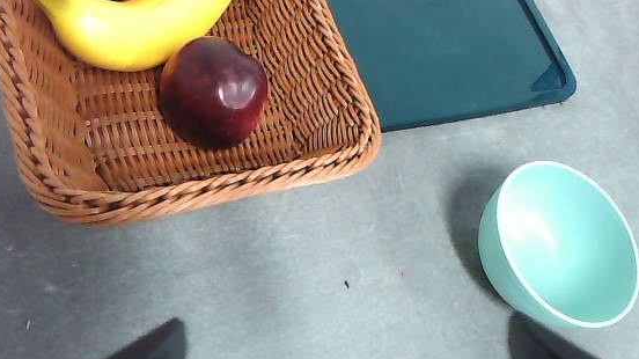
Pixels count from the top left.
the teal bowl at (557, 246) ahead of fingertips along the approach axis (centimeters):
28.9
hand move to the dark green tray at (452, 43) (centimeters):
9.3 to the right, 4.0 up and 39.6 forward
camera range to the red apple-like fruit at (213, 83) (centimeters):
29.1
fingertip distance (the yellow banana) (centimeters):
24.9
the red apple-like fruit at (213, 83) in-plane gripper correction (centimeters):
7.6 to the left and 3.1 up
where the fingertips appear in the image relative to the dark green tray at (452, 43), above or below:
below
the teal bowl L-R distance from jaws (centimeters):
17.0 to the right
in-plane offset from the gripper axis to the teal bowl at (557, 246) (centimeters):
17.0 to the right and 11.4 down
